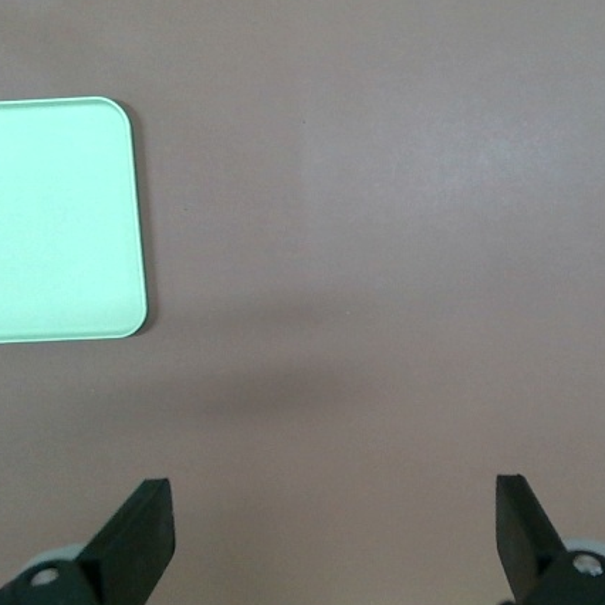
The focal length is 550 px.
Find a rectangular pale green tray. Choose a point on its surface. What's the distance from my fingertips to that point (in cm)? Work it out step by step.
Where the fingertips would meet: at (335, 484), depth ≈ 16.4 cm
Rectangular pale green tray: at (29, 229), depth ≈ 61.3 cm
Forward = object depth − fingertip depth = 61.3 − 16.4 = 44.9 cm
Right of the fingertips ≈ -37.4 cm
Down from the fingertips ≈ -12.2 cm
Distance = √(forward² + right² + down²) = √(44.9² + (-37.4)² + (-12.2)²) = 59.7 cm
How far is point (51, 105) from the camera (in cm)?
59.8
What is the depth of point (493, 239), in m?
0.614
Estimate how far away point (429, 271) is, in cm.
61.9
